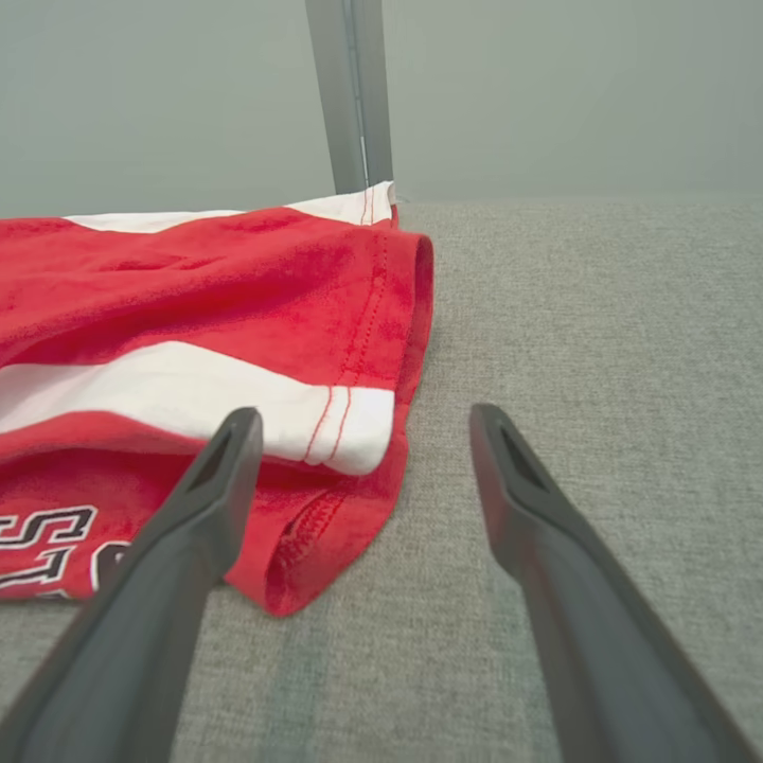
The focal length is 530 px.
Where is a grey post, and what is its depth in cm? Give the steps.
Location: (351, 95)
Edges: (320, 97), (387, 92)
Span in pixels = sqrt((387 - 320)**2 + (97 - 92)**2) = 67 px
Actual span ~ 7.3 cm
Distance = focal length * actual span / span in pixels = 530 * 7.3 / 67 = 57.7 cm
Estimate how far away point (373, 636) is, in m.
0.124
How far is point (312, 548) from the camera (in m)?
0.130
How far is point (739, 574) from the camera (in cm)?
12.4
